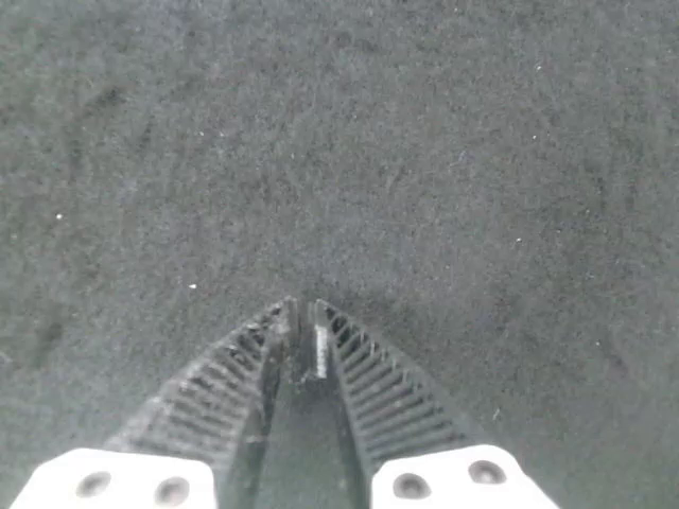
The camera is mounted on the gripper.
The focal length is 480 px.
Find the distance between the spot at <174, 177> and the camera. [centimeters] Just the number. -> 13.3
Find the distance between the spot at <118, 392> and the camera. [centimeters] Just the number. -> 12.9
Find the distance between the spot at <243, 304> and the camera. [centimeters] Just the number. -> 13.4
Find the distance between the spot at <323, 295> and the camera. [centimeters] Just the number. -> 13.7
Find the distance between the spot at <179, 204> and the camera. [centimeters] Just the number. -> 13.3
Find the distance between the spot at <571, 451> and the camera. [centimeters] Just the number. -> 14.4
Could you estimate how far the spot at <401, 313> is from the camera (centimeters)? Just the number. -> 13.9
